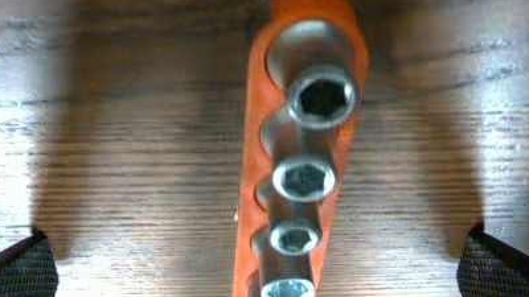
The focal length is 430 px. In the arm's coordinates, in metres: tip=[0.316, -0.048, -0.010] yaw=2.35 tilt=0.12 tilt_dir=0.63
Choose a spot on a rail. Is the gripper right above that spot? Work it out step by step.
Rail: at (251, 201)
Where the gripper would land: (255, 258)
Error right in the picture ≈ 0.000 m
Error up in the picture ≈ 0.027 m
Picture right, in the arm's axes = (cos(yaw), sin(yaw)) = (cos(2.35), sin(2.35)) = (-0.703, 0.711)
Picture up, in the arm's axes = (-sin(yaw), cos(yaw)) = (-0.711, -0.703)
Move = error right × picture right + error up × picture up = 0.000 × (-0.703, 0.711) + 0.027 × (-0.711, -0.703) = (-0.019, -0.019) m
New position = tip + move = (0.316, -0.048) + (-0.019, -0.019) = (0.297, -0.067) m
Length of the move = √((-0.019)² + (-0.019)²) = 0.027 m
Lined up (within 0.02 m)? 0.027 ≥ 0.02, so no
